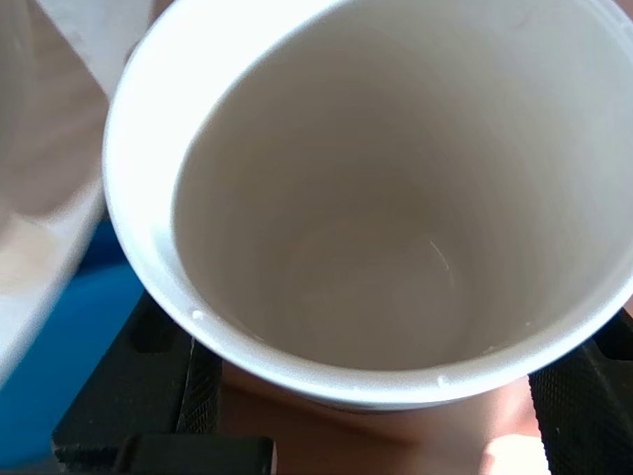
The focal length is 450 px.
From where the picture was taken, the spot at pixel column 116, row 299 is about 543 mm away.
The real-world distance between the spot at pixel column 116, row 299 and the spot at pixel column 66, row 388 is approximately 137 mm.
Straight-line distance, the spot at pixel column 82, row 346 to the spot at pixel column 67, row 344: 22 mm.
